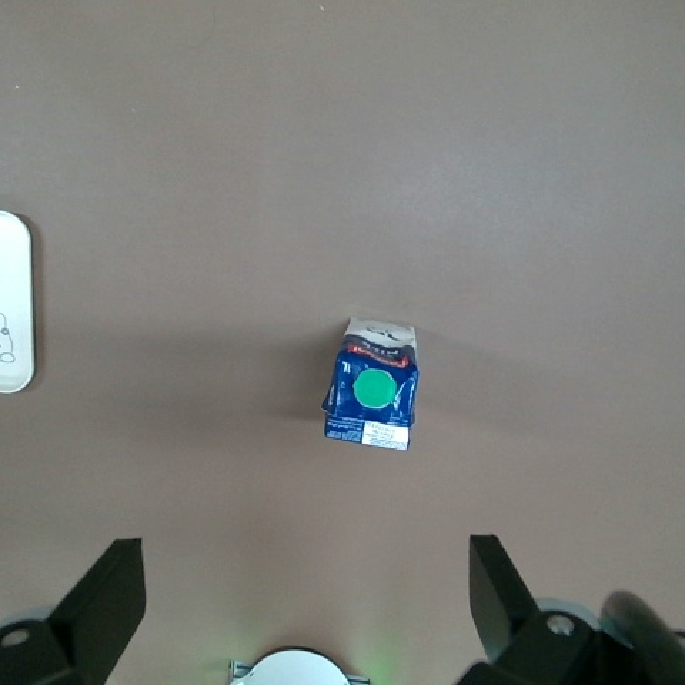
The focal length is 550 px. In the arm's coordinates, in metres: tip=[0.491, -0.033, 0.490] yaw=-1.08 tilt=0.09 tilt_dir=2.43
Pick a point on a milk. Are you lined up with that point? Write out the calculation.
Milk: at (371, 393)
Spot straight below the gripper: (355, 362)
Error right in the picture: about 0.014 m
Error up in the picture: about -0.023 m
Picture right, in the arm's axes = (cos(yaw), sin(yaw)) = (cos(-1.08), sin(-1.08)) = (0.471, -0.882)
Picture up, in the arm's axes = (-sin(yaw), cos(yaw)) = (0.882, 0.471)
Move = error right * picture right + error up * picture up = 0.014 * (0.471, -0.882) + (-0.023) * (0.882, 0.471) = (-0.014, -0.023) m
Goal = tip + move = (0.491, -0.033) + (-0.014, -0.023) = (0.477, -0.056) m
Length of the move = sqrt((-0.014)^2 + (-0.023)^2) = 0.027 m
Lined up (within 0.02 m)? 0.027 >= 0.02, so no
